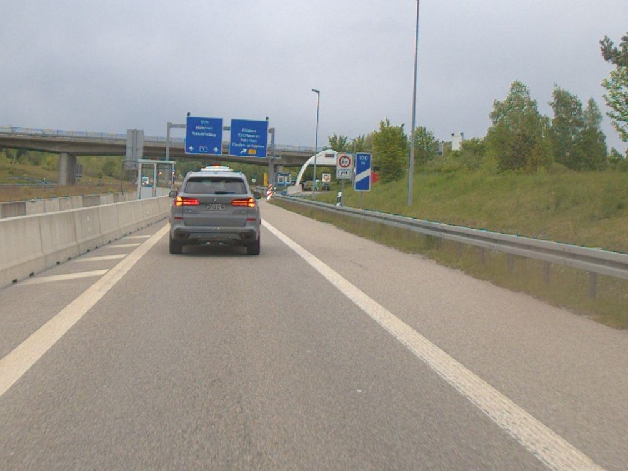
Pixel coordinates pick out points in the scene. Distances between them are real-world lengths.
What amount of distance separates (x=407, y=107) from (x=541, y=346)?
32507 mm

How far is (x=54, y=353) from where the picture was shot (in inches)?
353

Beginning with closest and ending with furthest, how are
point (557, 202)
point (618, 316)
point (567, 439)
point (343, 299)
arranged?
point (567, 439)
point (618, 316)
point (343, 299)
point (557, 202)

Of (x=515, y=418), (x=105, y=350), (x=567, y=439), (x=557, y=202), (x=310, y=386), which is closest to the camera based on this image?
(x=567, y=439)

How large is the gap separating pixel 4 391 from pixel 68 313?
4.42m

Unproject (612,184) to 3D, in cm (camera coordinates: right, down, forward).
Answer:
(922, -152, 3201)

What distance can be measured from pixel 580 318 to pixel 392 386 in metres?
5.10

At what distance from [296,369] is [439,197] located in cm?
4301

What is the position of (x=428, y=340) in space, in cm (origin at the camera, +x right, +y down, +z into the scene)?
(114, 100, 1029)

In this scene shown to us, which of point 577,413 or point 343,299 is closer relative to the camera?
point 577,413

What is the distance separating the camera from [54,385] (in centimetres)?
762

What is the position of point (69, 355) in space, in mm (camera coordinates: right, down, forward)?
(-2168, 1013, 8866)

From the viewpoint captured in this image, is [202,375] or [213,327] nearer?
[202,375]

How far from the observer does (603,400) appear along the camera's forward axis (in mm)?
7606

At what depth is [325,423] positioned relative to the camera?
21.6ft

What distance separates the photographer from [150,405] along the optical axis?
6978 mm

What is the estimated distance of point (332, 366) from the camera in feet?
28.6

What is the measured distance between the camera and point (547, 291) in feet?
49.8

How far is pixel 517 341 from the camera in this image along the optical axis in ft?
34.4

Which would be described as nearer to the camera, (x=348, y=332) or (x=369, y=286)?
(x=348, y=332)

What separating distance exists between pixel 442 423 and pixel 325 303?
22.0 feet

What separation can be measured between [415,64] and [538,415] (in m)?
44.1

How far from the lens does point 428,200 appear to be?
5037 cm
